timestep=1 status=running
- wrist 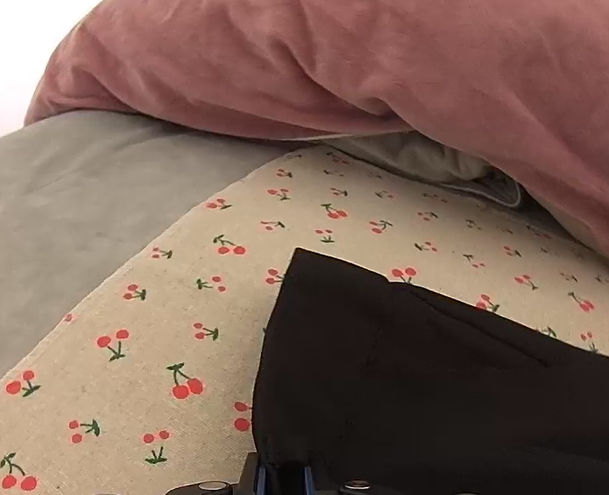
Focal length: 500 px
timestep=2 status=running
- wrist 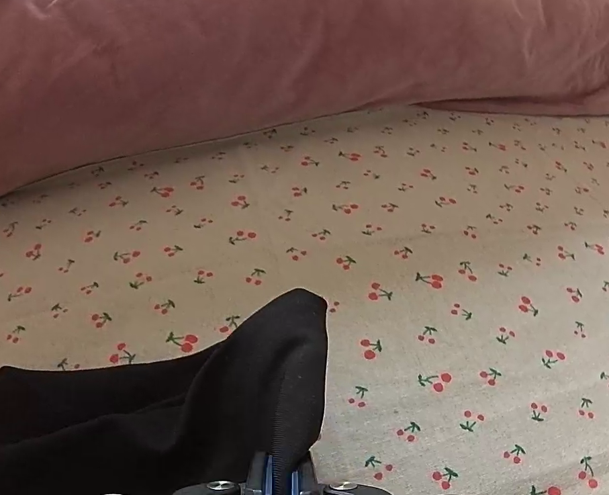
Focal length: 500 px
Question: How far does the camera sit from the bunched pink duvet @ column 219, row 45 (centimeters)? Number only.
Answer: 35.0

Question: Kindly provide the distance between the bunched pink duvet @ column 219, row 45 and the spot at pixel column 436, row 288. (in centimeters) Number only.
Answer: 23.2

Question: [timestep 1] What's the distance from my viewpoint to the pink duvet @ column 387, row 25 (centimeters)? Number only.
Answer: 27.5

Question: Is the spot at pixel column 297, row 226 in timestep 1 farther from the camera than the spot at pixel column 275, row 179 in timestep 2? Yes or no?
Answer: no

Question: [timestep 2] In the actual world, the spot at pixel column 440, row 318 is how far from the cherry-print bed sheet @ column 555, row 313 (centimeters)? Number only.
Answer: 8.0

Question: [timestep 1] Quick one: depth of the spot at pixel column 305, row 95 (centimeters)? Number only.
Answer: 31.4

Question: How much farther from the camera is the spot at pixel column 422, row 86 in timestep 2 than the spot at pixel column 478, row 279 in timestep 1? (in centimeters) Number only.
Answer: 18.0

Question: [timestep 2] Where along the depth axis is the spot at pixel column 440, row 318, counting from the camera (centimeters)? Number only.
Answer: 28.1

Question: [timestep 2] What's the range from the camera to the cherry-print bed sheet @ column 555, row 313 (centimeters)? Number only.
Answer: 28.6

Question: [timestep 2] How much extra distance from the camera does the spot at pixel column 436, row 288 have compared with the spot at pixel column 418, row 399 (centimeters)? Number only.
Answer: 5.8

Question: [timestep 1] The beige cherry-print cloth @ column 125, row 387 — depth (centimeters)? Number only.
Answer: 18.0

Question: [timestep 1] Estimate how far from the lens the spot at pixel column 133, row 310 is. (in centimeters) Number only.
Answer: 21.1

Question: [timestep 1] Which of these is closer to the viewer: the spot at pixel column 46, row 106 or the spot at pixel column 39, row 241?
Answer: spot at pixel column 39, row 241

